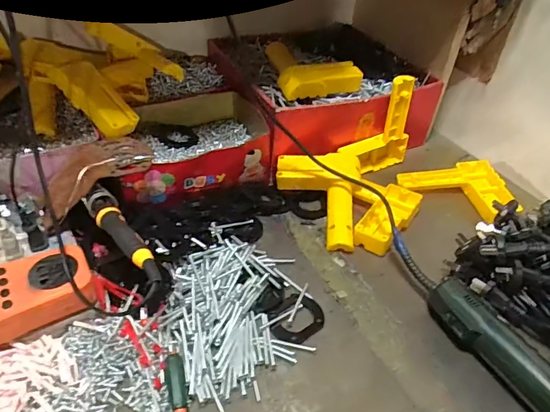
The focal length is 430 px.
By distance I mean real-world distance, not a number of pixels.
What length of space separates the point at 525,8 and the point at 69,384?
0.700m

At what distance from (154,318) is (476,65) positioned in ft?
1.956

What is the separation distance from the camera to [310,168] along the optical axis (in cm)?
57.8

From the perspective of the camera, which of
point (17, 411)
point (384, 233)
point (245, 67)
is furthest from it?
point (245, 67)

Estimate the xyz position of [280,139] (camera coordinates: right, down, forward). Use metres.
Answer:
(0.008, -0.092, 0.591)

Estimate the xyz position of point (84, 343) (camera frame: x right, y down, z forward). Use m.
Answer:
(-0.175, 0.126, 0.397)

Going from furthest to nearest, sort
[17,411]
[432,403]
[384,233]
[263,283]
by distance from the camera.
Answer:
[384,233], [263,283], [432,403], [17,411]

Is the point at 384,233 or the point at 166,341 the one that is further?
the point at 384,233

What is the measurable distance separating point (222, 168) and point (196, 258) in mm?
137

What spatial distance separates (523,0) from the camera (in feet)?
1.922

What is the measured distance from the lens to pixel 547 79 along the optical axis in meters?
0.573

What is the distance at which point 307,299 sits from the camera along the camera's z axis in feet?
1.518

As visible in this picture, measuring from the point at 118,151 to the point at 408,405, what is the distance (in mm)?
405

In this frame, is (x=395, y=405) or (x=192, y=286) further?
(x=192, y=286)

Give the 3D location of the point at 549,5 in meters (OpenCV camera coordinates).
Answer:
(0.349, -0.256, 0.551)

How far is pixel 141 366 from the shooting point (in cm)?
39.2

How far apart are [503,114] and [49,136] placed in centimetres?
64.9

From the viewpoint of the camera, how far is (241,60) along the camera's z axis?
68.5 centimetres

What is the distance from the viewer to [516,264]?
1.458ft

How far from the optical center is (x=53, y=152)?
0.509 meters

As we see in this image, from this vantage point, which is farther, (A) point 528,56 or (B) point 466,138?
(B) point 466,138

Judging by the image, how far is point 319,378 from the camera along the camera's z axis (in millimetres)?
403

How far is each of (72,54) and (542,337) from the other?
68.4 cm
